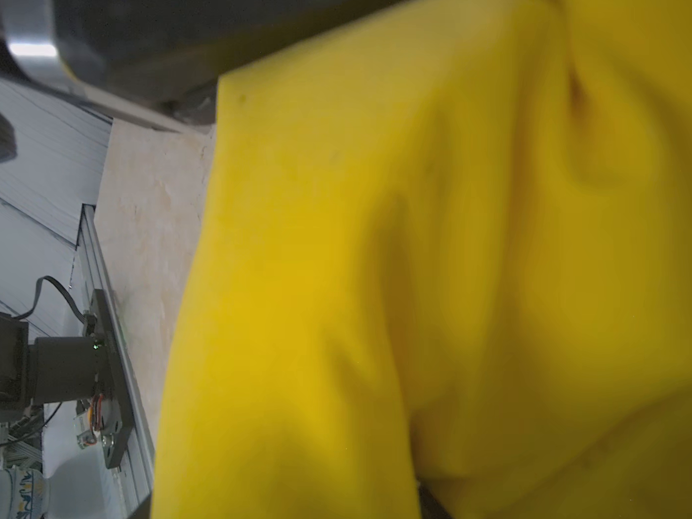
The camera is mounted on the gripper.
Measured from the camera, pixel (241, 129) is 0.062 m away.
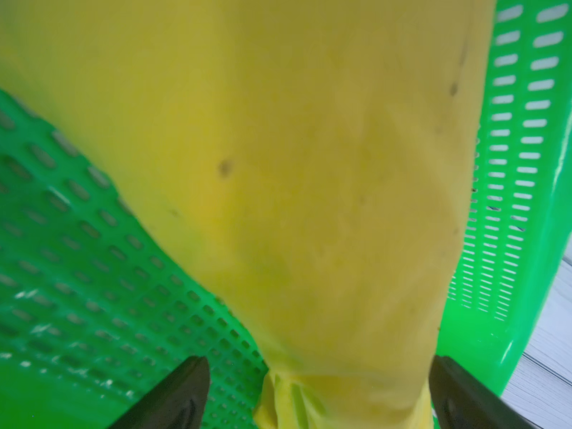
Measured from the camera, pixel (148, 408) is 0.068 m away.
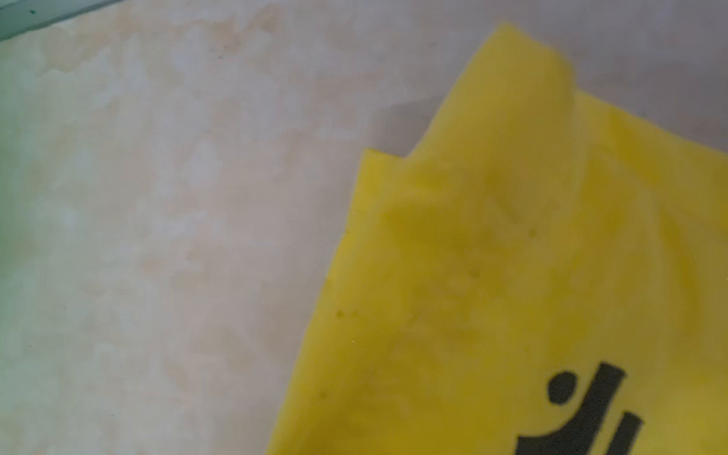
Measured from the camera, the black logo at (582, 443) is 0.160 m away.
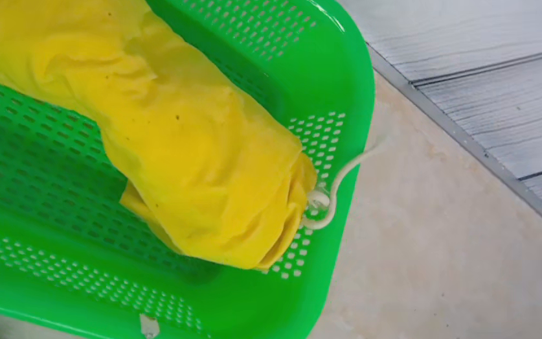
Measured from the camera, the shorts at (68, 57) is 0.256 m away.
